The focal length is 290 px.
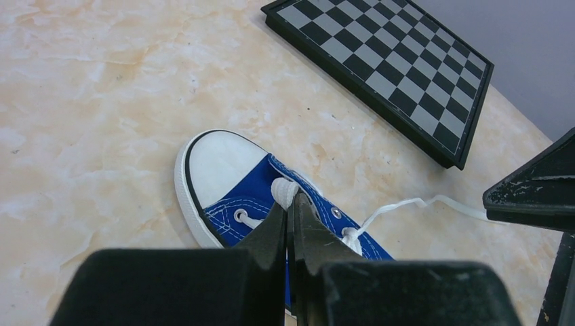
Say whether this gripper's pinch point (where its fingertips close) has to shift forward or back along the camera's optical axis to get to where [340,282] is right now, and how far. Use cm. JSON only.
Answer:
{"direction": "back", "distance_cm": 11.7}

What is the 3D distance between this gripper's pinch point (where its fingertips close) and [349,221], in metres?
0.073

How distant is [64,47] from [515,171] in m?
0.401

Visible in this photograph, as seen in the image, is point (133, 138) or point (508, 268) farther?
point (508, 268)

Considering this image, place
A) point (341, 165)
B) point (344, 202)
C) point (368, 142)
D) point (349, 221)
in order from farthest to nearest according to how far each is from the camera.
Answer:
point (368, 142) → point (341, 165) → point (344, 202) → point (349, 221)

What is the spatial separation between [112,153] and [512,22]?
0.658 meters

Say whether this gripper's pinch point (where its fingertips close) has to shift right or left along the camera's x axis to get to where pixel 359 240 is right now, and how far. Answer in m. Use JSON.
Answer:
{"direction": "right", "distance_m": 0.046}

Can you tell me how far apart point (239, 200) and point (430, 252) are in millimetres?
210

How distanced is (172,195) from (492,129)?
1.573 feet

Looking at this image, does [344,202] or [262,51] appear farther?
[262,51]

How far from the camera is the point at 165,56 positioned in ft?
0.987

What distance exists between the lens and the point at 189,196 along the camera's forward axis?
0.206 metres

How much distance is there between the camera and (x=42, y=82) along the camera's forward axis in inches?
9.49

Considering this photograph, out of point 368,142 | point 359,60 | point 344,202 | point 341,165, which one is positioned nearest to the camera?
point 344,202

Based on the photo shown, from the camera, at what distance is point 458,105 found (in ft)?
1.374

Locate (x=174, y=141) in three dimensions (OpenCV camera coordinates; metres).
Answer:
(-0.103, -0.019, 0.257)

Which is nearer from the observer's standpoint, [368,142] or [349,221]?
[349,221]

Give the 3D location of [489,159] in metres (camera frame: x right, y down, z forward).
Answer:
(0.283, -0.005, 0.417)

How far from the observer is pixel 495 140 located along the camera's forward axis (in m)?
0.448

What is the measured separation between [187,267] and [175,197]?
8.54 inches

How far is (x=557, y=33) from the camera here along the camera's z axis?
487mm

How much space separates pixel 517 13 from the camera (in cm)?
51.2

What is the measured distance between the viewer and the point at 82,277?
0.032 metres

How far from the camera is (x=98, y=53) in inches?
10.77

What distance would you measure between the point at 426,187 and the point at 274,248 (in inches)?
12.09

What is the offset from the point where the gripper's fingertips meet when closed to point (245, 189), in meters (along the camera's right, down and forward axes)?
(-0.034, 0.000, 0.064)

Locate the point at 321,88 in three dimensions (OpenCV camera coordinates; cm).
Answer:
(3.6, -9.2, 36.2)
